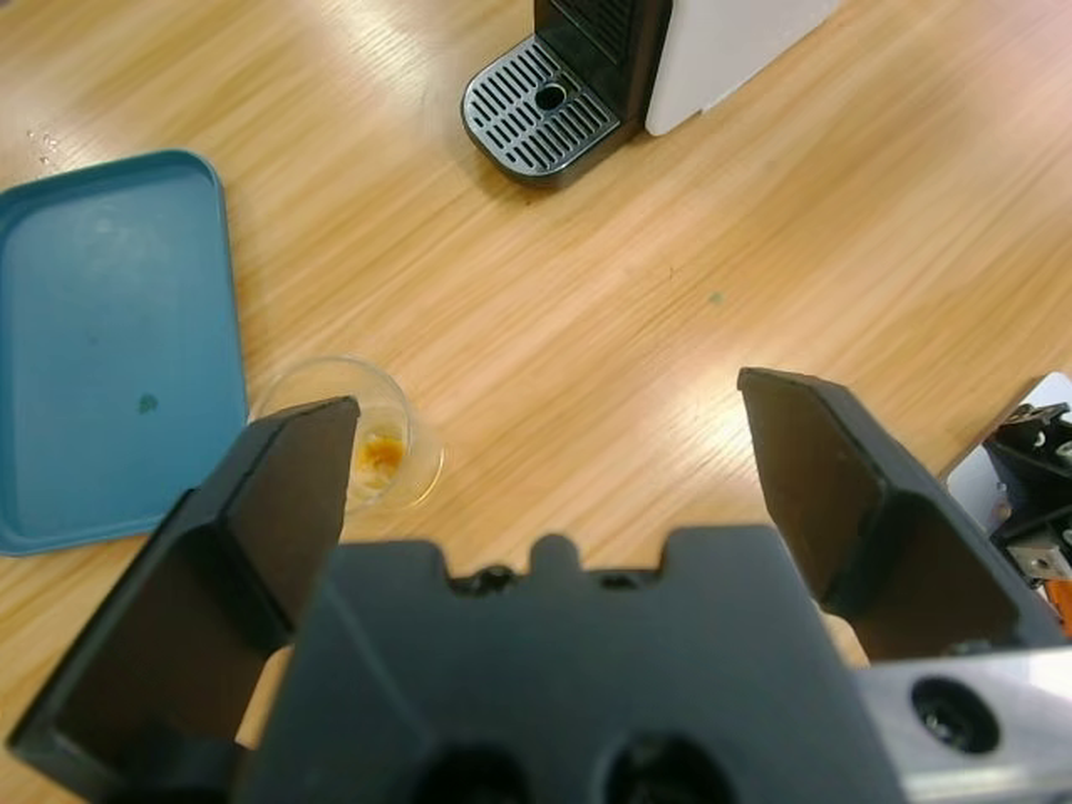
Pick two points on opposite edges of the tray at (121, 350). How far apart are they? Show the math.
Physical span ≈ 23.8 cm
Opposite edges: (123, 161), (123, 535)
Span in pixels = 535 - 161 = 374 px
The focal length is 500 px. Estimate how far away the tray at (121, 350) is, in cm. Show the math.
Distance = focal length × physical span / span in pixels = 500 × 23.8 / 374 = 31.8 cm
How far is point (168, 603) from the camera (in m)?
0.068
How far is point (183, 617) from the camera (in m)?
0.070
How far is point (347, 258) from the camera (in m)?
0.316
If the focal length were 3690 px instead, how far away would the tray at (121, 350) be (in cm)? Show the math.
Distance = focal length × physical span / span in pixels = 3690 × 23.8 / 374 = 234.8 cm
